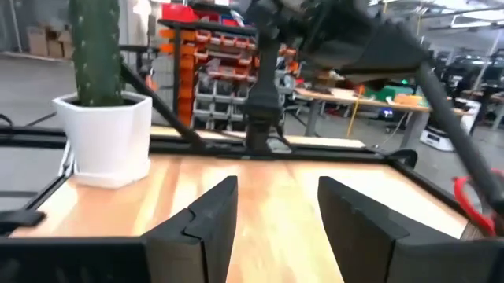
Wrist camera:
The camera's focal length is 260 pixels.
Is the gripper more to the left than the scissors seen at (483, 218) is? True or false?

true

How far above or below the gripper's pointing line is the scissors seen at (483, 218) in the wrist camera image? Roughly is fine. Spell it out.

twelve centimetres down

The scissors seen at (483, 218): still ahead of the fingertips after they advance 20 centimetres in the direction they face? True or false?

false

